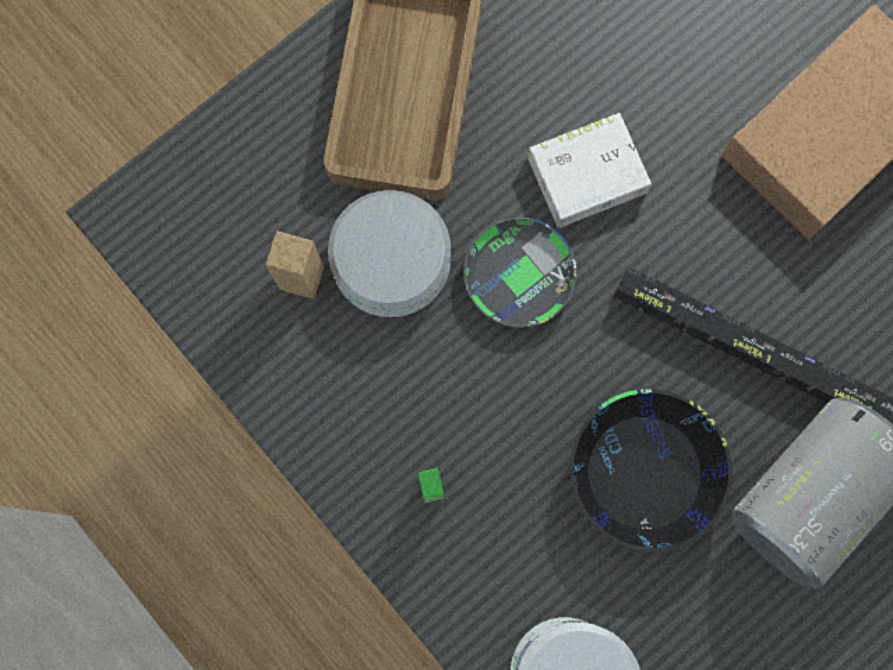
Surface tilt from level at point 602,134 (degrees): 0
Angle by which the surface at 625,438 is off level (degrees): 0
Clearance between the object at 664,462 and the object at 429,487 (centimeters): 8.6
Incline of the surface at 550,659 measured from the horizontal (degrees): 0
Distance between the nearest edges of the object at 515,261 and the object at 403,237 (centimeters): 1.0
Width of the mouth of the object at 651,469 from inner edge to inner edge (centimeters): 10.4
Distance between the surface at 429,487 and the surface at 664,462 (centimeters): 17.1
